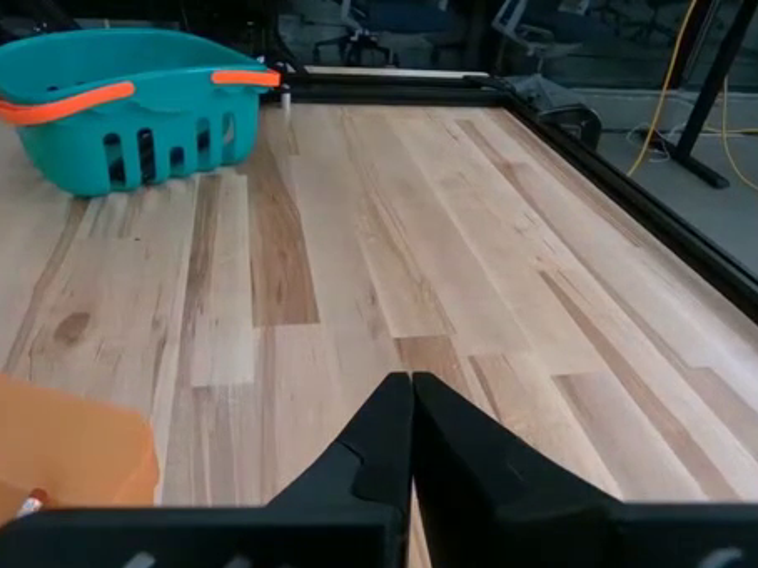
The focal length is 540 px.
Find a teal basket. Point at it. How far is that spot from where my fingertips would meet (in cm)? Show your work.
Where the fingertips would meet: at (414, 393), depth ≈ 10.9 cm
Teal basket: at (126, 101), depth ≈ 41.3 cm
Forward = object depth − fingertip depth = 41.3 − 10.9 = 30.4 cm
Right of the fingertips ≈ -19.2 cm
Down from the fingertips ≈ -17.3 cm
Distance = √(forward² + right² + down²) = √(30.4² + (-19.2)² + (-17.3)²) = 39.9 cm
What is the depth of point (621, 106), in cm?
362.5
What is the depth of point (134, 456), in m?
0.221
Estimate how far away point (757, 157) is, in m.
3.225
